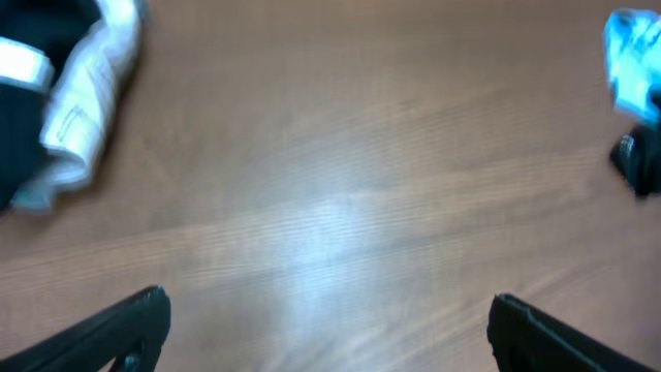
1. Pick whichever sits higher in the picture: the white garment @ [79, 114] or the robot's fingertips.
the white garment @ [79, 114]
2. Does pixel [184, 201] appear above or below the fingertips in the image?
above
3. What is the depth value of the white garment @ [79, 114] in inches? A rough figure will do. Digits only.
12
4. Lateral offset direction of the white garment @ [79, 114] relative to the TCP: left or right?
left
